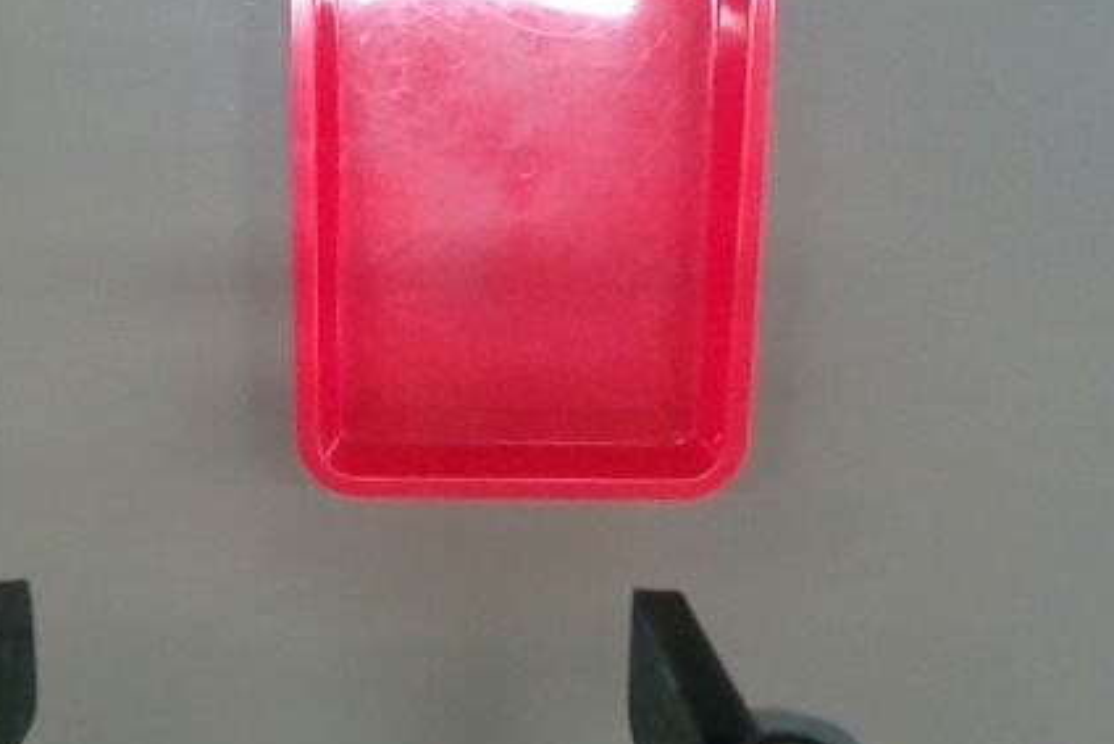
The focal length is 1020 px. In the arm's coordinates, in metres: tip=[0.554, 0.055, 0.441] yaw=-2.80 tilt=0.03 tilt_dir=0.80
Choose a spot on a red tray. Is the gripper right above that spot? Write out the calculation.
Red tray: at (534, 211)
Where the gripper would land: (402, 245)
Offset right in the image ~ 0.078 m
Offset up in the image ~ 0.019 m
Image right, in the arm's axes = (cos(yaw), sin(yaw)) = (cos(-2.80), sin(-2.80)) = (-0.942, -0.335)
Image up, in the arm's axes = (-sin(yaw), cos(yaw)) = (0.335, -0.942)
Move = offset right * image right + offset up * image up = 0.078 * (-0.942, -0.335) + 0.019 * (0.335, -0.942) = (-0.067, -0.044) m
New position = tip + move = (0.554, 0.055) + (-0.067, -0.044) = (0.487, 0.011) m
Length of the move = sqrt((-0.067)**2 + (-0.044)**2) = 0.080 m
Lined up (within 0.02 m)? 0.080 >= 0.02, so no
